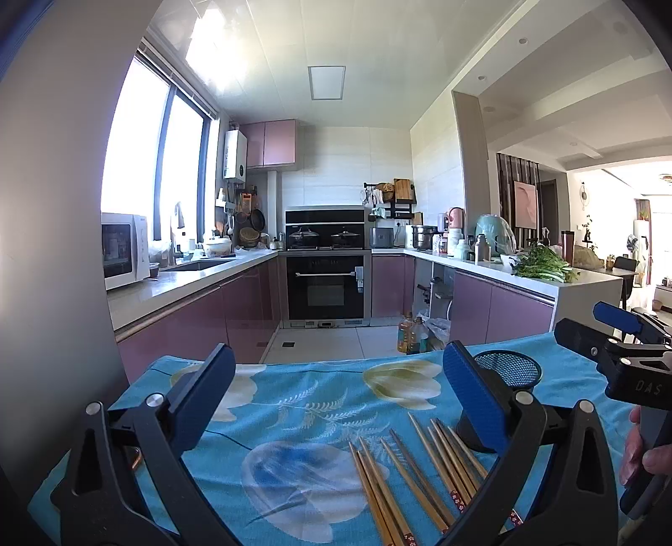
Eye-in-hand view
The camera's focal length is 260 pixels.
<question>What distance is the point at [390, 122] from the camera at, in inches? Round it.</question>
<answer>About 104 in from the camera.</answer>
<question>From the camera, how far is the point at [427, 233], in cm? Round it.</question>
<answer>Roughly 218 cm from the viewpoint.</answer>
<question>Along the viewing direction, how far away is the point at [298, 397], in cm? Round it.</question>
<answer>It's roughly 33 cm from the lens.</answer>
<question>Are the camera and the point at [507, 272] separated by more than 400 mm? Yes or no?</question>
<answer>Yes</answer>
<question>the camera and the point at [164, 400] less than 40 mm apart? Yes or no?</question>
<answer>No</answer>
